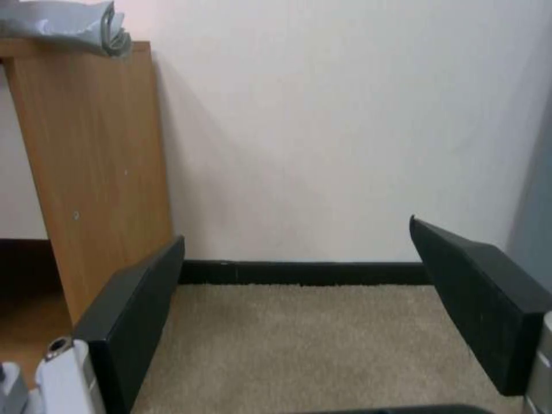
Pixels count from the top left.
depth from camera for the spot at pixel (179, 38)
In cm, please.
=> Looks like 55.8 centimetres.
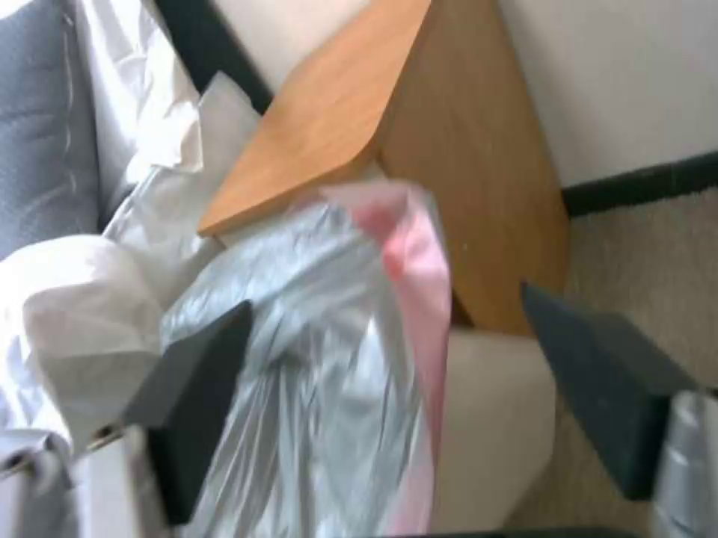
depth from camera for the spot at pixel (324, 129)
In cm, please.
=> Looks like 39.5 centimetres.
